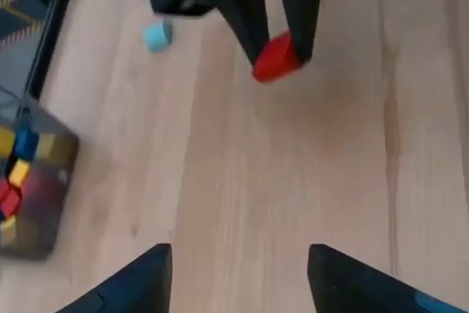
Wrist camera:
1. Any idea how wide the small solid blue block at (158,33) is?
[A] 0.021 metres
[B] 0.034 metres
B
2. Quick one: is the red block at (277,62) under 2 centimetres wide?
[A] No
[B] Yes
A
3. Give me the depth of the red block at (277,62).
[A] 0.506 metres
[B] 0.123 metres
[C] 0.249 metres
C
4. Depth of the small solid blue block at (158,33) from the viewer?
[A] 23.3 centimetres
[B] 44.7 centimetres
B
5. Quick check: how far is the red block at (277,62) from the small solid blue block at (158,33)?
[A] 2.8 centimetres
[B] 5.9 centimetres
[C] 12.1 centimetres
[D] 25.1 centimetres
D
